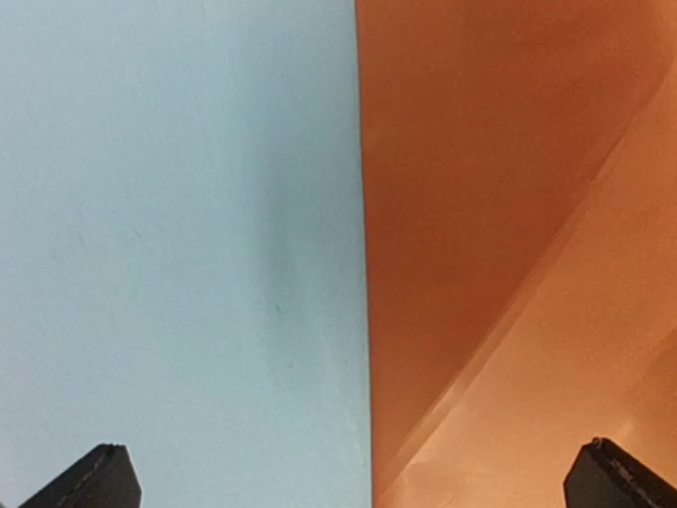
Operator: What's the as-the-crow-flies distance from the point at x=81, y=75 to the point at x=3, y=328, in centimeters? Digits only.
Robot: 15.5
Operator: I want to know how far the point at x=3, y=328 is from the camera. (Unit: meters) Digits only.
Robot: 0.259
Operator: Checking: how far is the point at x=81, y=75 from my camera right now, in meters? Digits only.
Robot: 0.195
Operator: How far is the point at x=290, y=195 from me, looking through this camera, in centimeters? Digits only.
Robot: 15.9
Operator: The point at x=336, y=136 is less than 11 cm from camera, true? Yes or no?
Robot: No.
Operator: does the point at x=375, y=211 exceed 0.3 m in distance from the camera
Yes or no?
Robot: No.
